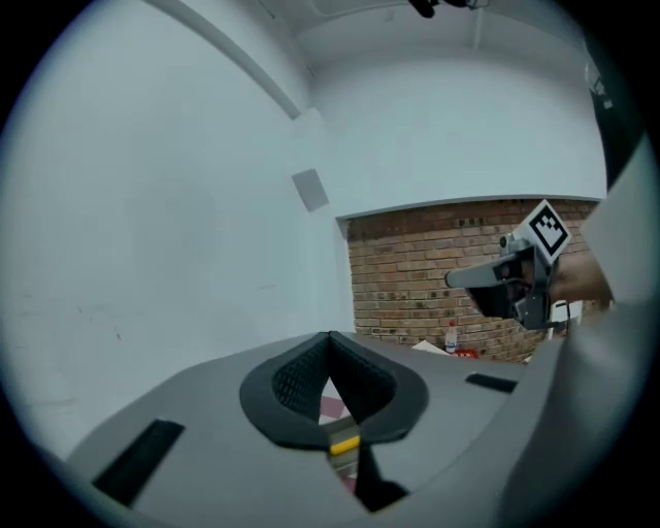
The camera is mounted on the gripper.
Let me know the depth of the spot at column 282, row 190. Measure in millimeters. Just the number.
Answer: 671
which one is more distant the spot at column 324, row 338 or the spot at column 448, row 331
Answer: spot at column 448, row 331
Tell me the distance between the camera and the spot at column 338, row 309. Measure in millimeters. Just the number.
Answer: 806
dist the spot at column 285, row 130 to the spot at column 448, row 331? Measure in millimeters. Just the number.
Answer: 1425
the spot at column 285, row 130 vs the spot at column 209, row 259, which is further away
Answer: spot at column 285, row 130
